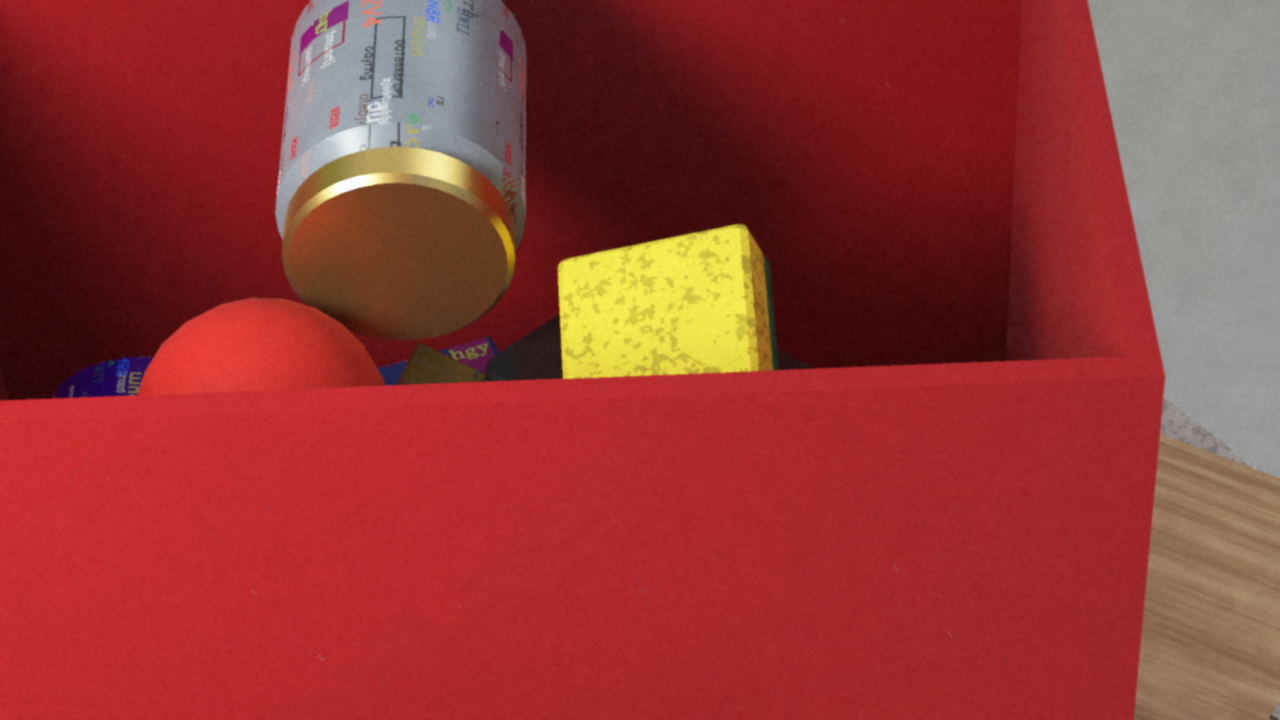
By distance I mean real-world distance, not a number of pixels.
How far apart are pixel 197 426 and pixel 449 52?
173 mm

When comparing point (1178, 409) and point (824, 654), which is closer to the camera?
point (824, 654)

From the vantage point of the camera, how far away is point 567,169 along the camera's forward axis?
1.016 m

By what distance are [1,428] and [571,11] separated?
292 mm

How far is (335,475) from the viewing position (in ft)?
2.505

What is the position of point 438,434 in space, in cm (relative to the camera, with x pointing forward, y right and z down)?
(75.4, -5.1, 1.9)

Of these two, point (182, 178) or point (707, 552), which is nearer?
point (707, 552)

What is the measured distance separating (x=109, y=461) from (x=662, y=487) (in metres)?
0.142

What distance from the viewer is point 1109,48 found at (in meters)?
2.828

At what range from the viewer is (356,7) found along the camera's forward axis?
34.99 inches

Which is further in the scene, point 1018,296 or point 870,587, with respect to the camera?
point 1018,296

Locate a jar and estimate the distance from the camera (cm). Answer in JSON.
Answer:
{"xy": [403, 162], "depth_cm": 84.1}

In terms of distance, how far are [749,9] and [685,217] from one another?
89 millimetres

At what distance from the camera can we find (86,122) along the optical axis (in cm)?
100.2

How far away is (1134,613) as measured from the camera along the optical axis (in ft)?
2.621

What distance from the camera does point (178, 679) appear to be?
32.06 inches

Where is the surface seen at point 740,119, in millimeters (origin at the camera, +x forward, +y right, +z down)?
(1002, 34, -81)

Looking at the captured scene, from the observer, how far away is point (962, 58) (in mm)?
986
